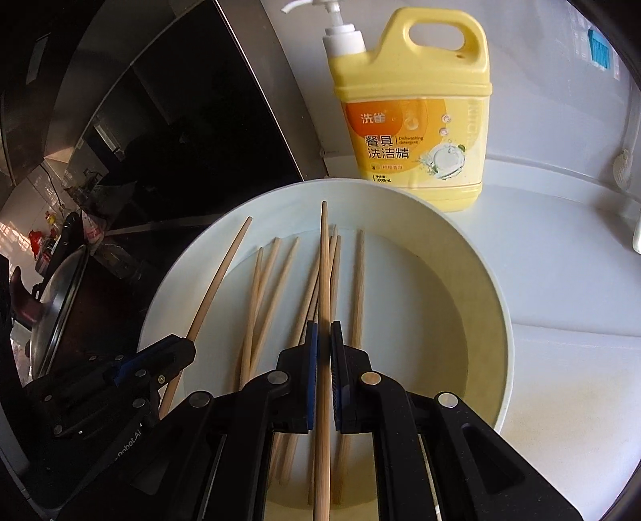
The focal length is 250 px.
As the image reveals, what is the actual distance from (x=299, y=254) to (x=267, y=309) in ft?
0.207

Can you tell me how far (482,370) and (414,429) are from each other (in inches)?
4.00

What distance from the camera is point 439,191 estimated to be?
22.0 cm

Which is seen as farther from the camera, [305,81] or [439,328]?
[305,81]

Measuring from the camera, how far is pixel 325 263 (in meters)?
0.165

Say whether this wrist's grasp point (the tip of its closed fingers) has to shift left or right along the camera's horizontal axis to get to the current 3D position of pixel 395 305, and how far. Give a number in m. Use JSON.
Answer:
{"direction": "right", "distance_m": 0.057}

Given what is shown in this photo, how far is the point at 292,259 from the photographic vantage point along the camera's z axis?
0.799 ft

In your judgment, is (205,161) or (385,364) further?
(205,161)

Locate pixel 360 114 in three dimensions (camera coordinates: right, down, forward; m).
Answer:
(0.032, -0.132, 0.172)

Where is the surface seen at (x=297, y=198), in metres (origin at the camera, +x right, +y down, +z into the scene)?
(-0.024, -0.071, 0.227)

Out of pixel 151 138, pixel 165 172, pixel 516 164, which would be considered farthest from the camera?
pixel 165 172

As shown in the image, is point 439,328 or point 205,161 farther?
point 205,161

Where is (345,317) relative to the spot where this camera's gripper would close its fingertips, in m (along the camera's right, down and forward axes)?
(0.017, -0.001, 0.066)

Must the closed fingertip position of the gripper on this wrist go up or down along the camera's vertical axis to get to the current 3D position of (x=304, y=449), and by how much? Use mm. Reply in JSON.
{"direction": "down", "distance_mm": 92}

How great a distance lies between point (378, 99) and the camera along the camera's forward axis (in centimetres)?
15.5

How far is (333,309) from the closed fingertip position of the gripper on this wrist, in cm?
7.2

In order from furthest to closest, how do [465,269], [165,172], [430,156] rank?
1. [165,172]
2. [430,156]
3. [465,269]

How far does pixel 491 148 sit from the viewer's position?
0.734 feet

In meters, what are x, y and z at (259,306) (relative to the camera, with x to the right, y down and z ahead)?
(-0.059, 0.031, 0.225)

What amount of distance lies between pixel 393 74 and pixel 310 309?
202 mm

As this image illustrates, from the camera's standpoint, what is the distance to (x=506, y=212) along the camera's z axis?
0.225 m

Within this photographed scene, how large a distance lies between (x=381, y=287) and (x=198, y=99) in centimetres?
26.6

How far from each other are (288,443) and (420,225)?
194mm

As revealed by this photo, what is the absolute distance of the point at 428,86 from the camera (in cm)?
13.3

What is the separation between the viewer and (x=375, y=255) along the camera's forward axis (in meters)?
0.218

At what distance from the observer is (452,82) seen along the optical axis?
0.407ft

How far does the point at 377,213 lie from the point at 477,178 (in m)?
0.116
